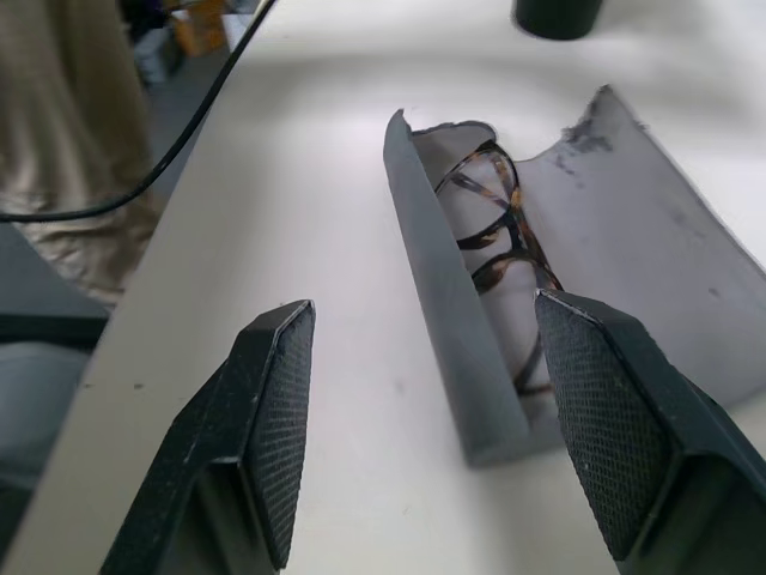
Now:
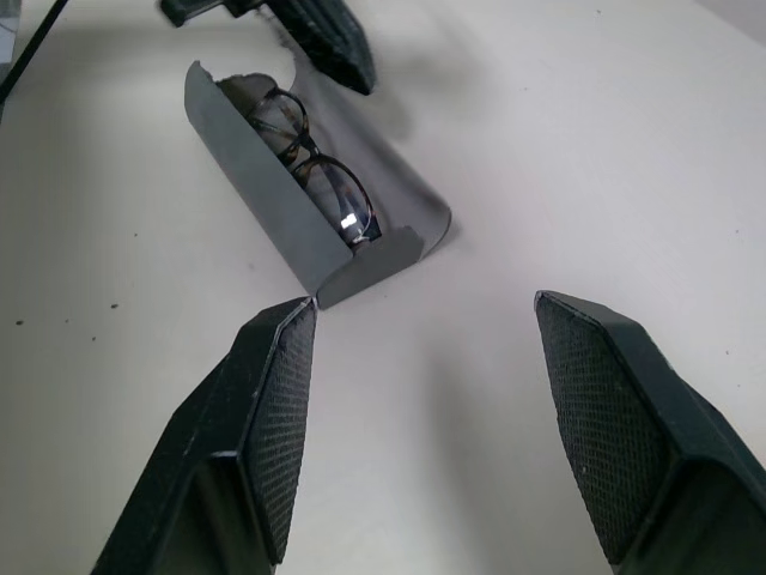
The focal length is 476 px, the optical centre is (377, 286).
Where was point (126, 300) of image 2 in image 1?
hidden
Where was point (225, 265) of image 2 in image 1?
[371, 378]
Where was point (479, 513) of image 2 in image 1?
out of view
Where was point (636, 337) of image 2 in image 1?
on the gripper
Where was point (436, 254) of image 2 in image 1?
hidden
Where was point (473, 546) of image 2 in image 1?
out of view
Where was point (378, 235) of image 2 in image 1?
hidden
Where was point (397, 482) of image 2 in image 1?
out of view
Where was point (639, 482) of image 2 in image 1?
on the gripper
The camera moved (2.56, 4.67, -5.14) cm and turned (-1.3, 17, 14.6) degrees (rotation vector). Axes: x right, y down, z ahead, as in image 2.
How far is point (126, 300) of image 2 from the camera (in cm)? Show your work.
Match in image 1: hidden, so can't triangulate
Depth by eye: about 20.8 cm
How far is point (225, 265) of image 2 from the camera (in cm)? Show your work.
Match in image 1: (371, 378)
Lens distortion: small
With the camera's turn undone = (371, 378) rotated by (1.3, -17, -14.6) degrees = (250, 387)
Parallax in y = 387 - 265 = 122 px
Pixels from centre = 387 - 286 = 101 px
Depth = (focal length * move down - pixels from centre * move ahead) / parallax = (476 * 4.67 - 101 * (-5.14)) / 122 = (2222.92 - (-519.14)) / 122 = 2742.06 / 122 = 22.5 cm
